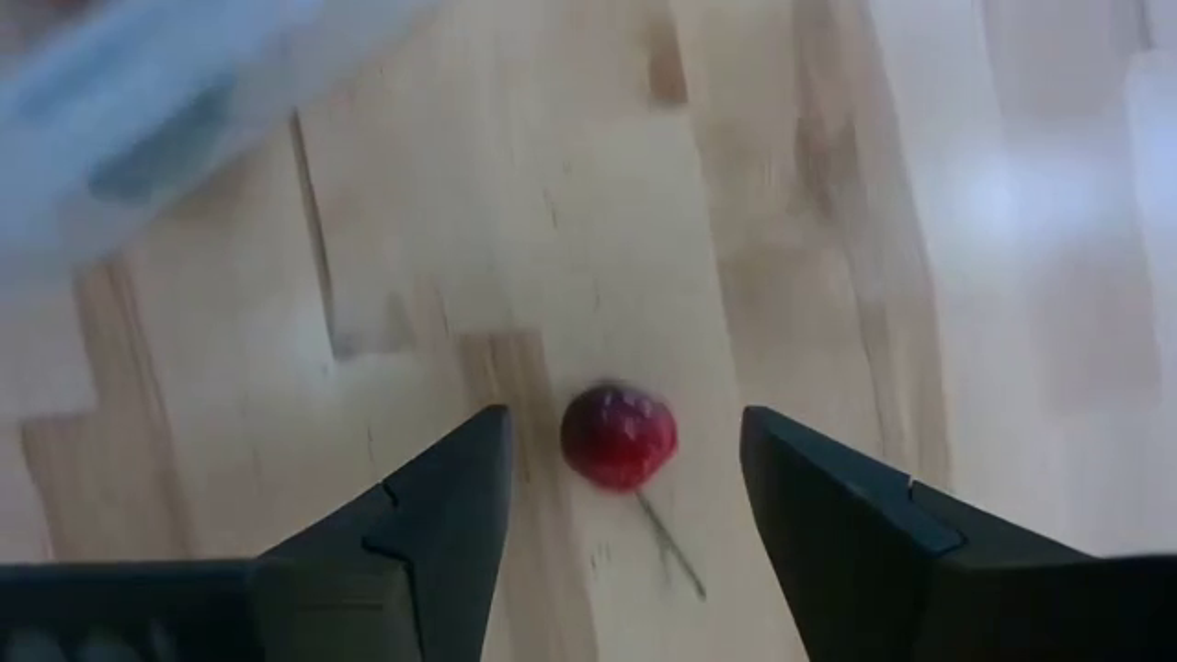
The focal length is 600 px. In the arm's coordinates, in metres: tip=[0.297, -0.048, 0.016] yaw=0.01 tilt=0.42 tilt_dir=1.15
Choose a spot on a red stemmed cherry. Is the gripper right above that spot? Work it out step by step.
Red stemmed cherry: at (618, 442)
Going straight down, the gripper lands at: (619, 419)
Offset right in the picture ≈ 0.000 m
Offset up in the picture ≈ -0.004 m
Picture right, in the arm's axes = (cos(yaw), sin(yaw)) = (cos(0.01), sin(0.01)) = (1.000, 0.010)
Picture up, in the arm's axes = (-sin(yaw), cos(yaw)) = (-0.010, 1.000)
Move = offset right × picture right + offset up × picture up = 0.000 × (1.000, 0.010) + (-0.004) × (-0.010, 1.000) = (0.000, -0.004) m
Target = tip + move = (0.297, -0.048) + (0.000, -0.004) = (0.297, -0.052) m
Length of the move = √(0.000² + (-0.004)²) = 0.004 m
Lined up (within 0.02 m)? 0.004 < 0.02, so yes
